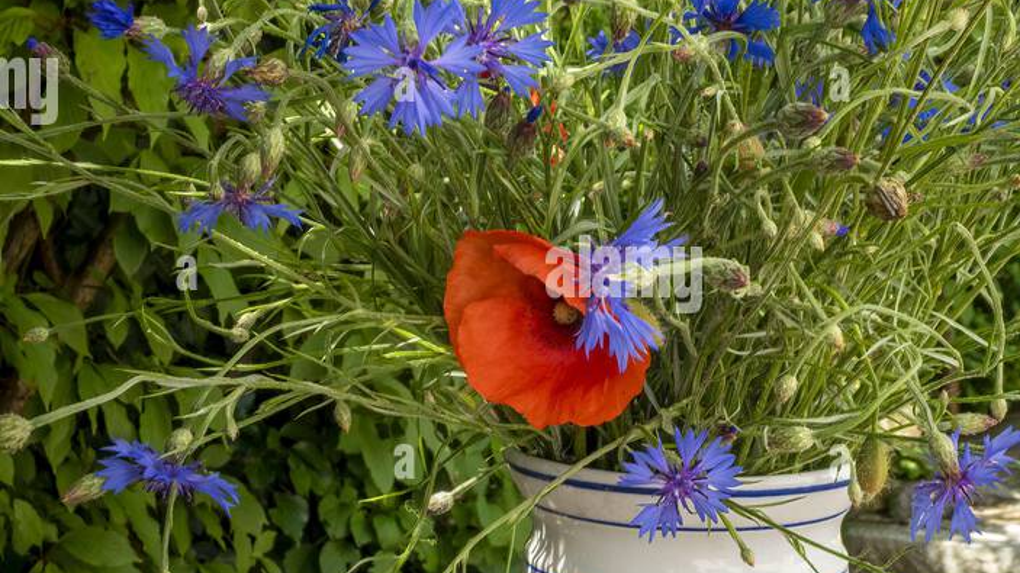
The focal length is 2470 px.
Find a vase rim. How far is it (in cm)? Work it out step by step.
Location: (640, 491)
Opposite edges: (511, 470), (845, 482)
Size in the image = sqrt((845 - 511)^2 + (482 - 470)^2) = 334 px
Actual size: about 12.2 cm
Depth = focal length * actual size / size in the image = 2470 * 12.2 / 334 = 90.2 cm
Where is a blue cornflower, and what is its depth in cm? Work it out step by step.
Location: (621, 286)
Opposite edges: (615, 364), (650, 203)
Size in the image = sqrt((650 - 615)^2 + (364 - 203)^2) = 165 px
Actual size: about 5.1 cm
Depth = focal length * actual size / size in the image = 2470 * 5.1 / 165 = 76.3 cm
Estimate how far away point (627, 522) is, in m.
0.892
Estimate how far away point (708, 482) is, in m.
0.828
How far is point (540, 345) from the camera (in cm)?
81.3
